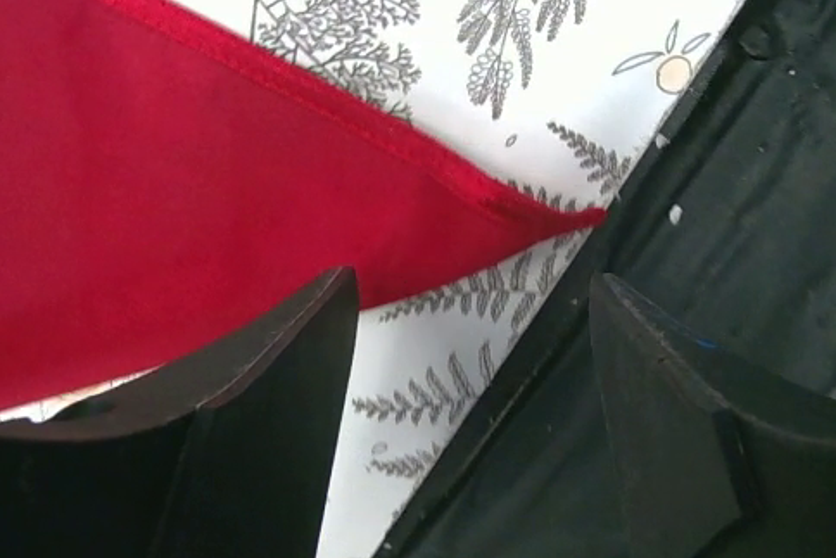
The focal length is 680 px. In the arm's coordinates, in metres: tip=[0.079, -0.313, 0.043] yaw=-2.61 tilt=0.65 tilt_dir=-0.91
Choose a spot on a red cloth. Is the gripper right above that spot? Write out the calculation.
Red cloth: at (151, 178)
Going straight down, the gripper lands at: (480, 257)
Error right in the picture ≈ -0.088 m
Error up in the picture ≈ 0.018 m
Picture right, in the arm's axes = (cos(yaw), sin(yaw)) = (cos(-2.61), sin(-2.61)) = (-0.862, -0.507)
Picture up, in the arm's axes = (-sin(yaw), cos(yaw)) = (0.507, -0.862)
Move = error right * picture right + error up * picture up = -0.088 * (-0.862, -0.507) + 0.018 * (0.507, -0.862) = (0.085, 0.029) m
Goal = tip + move = (0.079, -0.313) + (0.085, 0.029) = (0.164, -0.284) m
Distance to move = sqrt(0.085^2 + 0.029^2) = 0.090 m
Lined up (within 0.02 m)? 0.090 >= 0.02, so no
